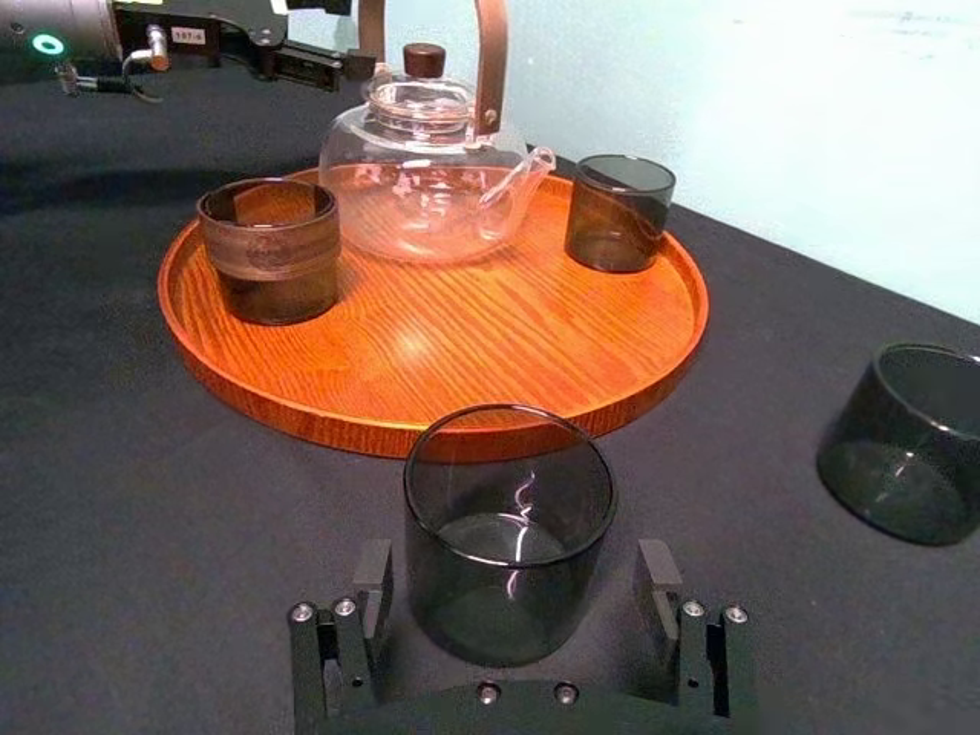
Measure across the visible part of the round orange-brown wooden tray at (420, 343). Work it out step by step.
Physical size ≈ 29.7 cm
Edges: (183, 355), (705, 289)
Size in the image = √((705 − 183)² + (355 − 289)²) = 526 px
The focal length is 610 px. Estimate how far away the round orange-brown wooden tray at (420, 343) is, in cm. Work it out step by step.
Depth = focal length × physical size ÷ size in the image = 610 × 29.7 ÷ 526 = 34.4 cm
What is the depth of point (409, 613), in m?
0.21
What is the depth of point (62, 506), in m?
0.23
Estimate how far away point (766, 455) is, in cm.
28.7
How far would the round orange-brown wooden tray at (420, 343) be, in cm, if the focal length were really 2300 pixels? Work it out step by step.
Depth = focal length × physical size ÷ size in the image = 2300 × 29.7 ÷ 526 = 129.9 cm
